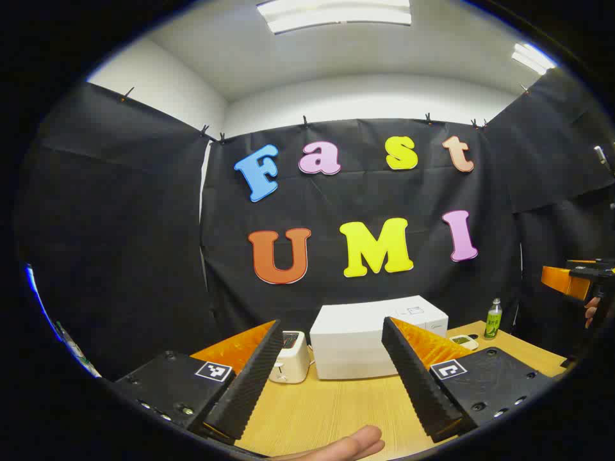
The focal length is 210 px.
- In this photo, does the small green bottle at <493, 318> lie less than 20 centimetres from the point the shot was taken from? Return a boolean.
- False
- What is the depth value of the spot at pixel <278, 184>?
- ~100.4 centimetres.
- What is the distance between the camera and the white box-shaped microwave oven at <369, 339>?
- ~44.6 centimetres.
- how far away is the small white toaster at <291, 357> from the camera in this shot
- ~47.4 centimetres.
